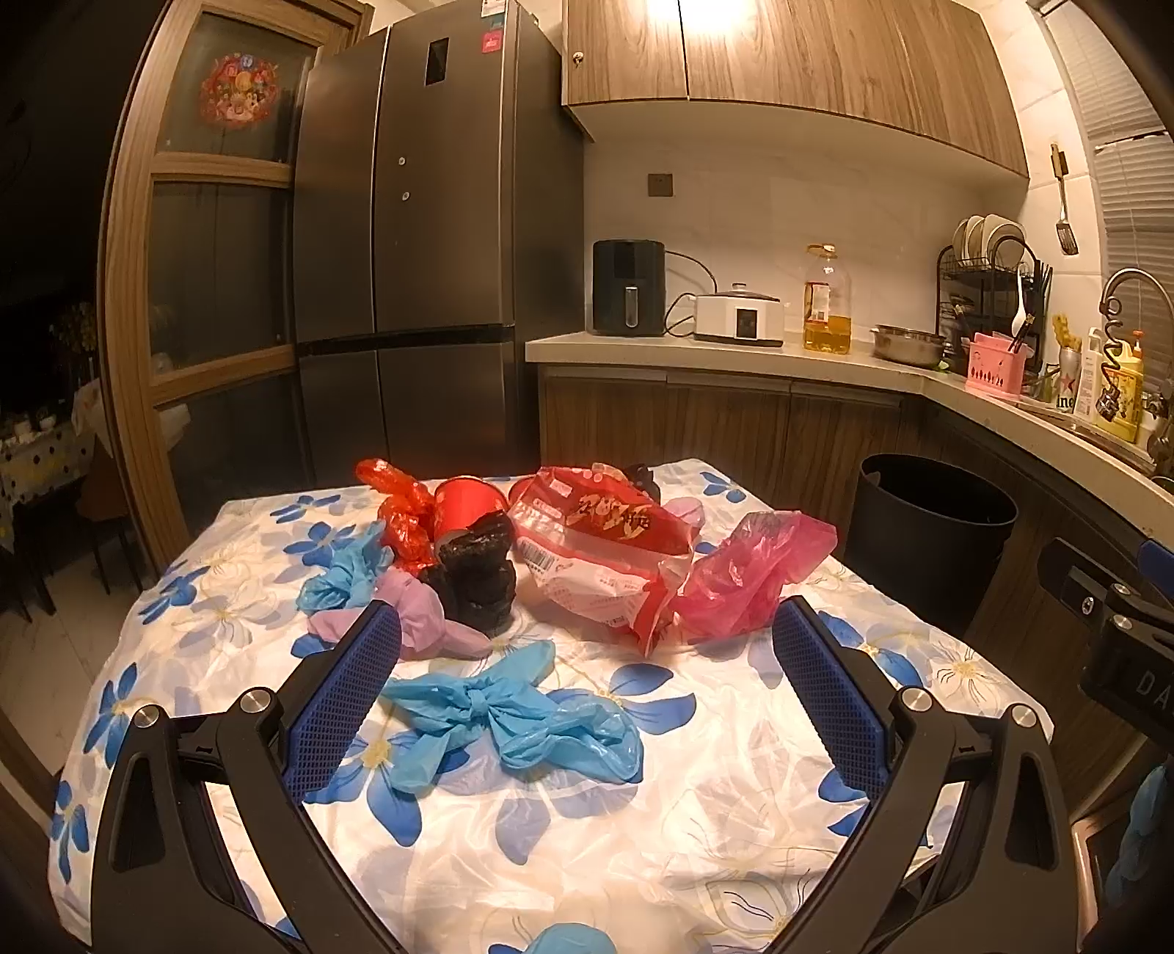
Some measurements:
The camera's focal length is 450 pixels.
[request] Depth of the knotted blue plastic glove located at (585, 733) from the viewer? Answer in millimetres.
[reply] 229 mm.
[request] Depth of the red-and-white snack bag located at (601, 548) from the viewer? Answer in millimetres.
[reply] 330 mm.
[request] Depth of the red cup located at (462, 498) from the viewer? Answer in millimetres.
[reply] 413 mm.
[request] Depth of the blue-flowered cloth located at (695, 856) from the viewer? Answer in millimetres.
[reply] 161 mm.
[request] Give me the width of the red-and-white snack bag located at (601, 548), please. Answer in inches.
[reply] 4.2 in.
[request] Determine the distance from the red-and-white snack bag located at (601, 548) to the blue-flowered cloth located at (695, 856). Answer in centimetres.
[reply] 22.0 cm.
